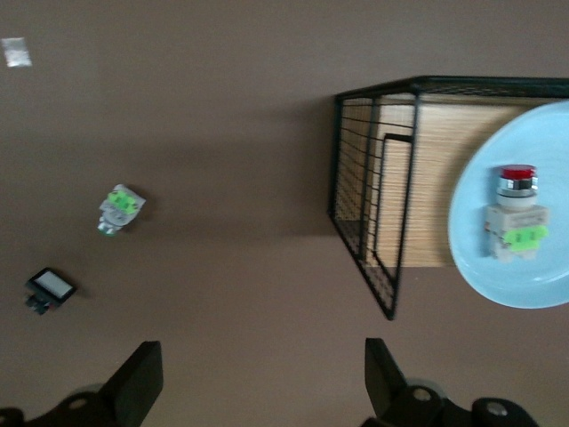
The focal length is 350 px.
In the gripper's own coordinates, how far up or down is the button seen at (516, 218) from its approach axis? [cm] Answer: up by 5.0 cm
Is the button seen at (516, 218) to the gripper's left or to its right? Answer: right
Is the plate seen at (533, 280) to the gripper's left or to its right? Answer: right
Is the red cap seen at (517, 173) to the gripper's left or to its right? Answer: right
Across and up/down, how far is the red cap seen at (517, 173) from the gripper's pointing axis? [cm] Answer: right by 20.6 cm, then up by 8.8 cm
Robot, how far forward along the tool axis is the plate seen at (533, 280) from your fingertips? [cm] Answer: approx. 17.2 cm
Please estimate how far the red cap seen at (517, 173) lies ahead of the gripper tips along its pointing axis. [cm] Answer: approx. 13.5 cm
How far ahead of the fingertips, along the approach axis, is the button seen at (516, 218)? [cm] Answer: approx. 13.8 cm
